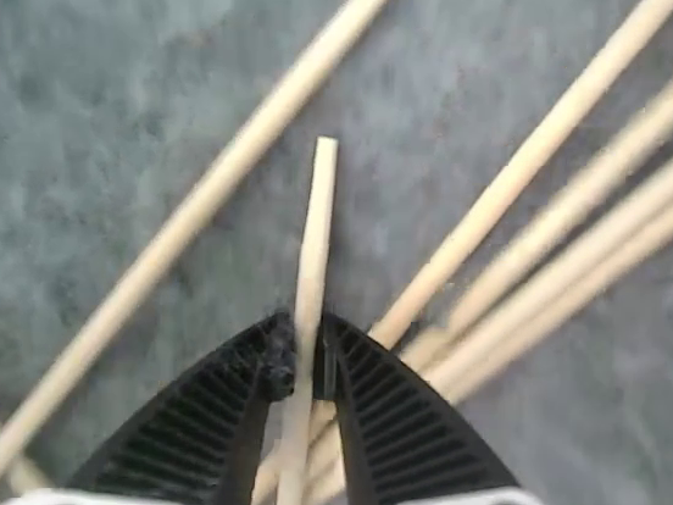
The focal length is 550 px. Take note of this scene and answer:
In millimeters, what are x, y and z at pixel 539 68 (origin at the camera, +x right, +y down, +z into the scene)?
(45, -41, 123)

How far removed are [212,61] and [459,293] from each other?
0.262 feet

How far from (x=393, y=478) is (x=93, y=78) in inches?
4.24

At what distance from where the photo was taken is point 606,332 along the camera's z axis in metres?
0.14

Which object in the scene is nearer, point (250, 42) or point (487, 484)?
point (487, 484)

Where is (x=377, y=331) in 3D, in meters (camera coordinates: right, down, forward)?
(0.010, 0.020, 0.139)

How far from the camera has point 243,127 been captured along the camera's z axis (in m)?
0.13

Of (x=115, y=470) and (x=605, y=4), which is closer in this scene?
(x=115, y=470)

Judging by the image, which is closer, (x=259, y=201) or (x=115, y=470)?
(x=115, y=470)

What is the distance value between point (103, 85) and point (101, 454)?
83 millimetres

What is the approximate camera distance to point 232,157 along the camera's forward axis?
0.419ft

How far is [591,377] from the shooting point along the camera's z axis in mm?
139

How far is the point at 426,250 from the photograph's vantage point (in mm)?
135

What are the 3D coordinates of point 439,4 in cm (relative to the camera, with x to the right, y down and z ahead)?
(2.2, -5.4, 12.1)

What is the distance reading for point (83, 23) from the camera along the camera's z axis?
0.12m

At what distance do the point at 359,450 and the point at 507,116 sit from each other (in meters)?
0.08

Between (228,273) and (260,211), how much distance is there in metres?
0.02

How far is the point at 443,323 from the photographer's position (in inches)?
5.40

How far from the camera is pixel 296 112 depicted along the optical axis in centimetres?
12.7

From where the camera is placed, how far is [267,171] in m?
0.13

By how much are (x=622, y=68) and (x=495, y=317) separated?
0.204 feet
